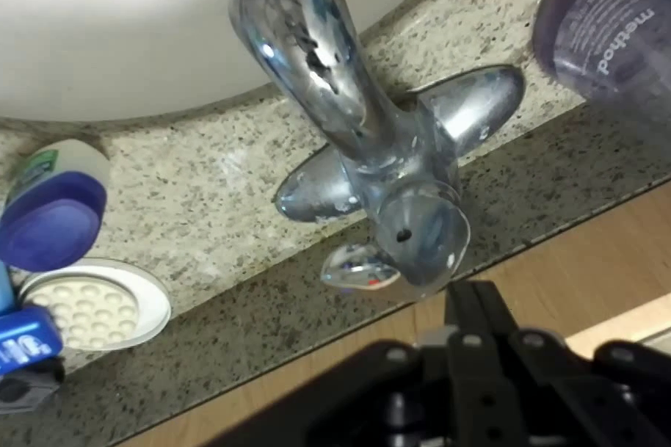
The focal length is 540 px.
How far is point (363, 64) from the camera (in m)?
0.203
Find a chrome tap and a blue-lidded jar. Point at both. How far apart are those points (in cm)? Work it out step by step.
Chrome tap: at (385, 169), depth ≈ 25.0 cm
Blue-lidded jar: at (55, 205), depth ≈ 23.5 cm
Difference across the image ≈ 14.5 cm
Depth difference = 25.0 - 23.5 = 1.5 cm
Distance = √(difference across the image² + depth difference²) = √(14.5² + 1.5²) = 14.6 cm
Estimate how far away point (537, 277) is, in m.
0.282
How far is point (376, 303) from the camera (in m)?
0.314
